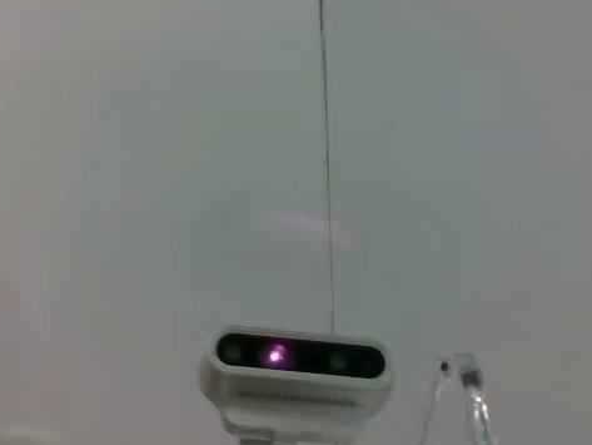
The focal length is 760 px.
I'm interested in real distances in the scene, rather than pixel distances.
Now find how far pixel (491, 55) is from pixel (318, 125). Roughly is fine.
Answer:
213 millimetres
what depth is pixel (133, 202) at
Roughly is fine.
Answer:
849 millimetres
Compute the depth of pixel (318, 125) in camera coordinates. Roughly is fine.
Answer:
855 millimetres
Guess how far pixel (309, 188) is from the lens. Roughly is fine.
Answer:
847 millimetres
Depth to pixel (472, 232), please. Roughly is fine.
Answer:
840 millimetres
